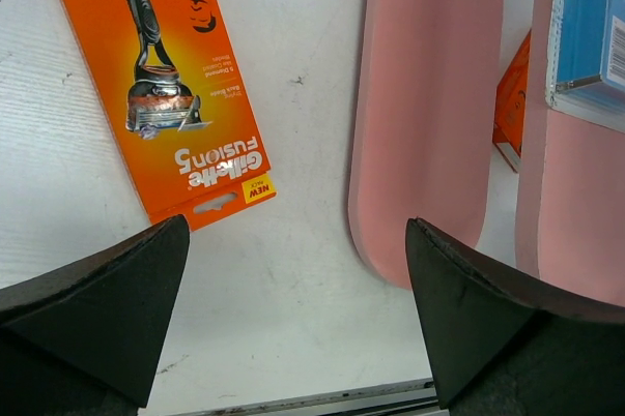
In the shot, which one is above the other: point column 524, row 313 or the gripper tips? The gripper tips
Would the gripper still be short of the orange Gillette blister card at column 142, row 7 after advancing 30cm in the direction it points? No
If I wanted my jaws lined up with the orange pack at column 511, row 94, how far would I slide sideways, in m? right: 0.238
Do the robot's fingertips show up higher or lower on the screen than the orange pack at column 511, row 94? Lower
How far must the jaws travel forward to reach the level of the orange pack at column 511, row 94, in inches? 12.0
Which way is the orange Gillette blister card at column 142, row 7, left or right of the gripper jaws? left
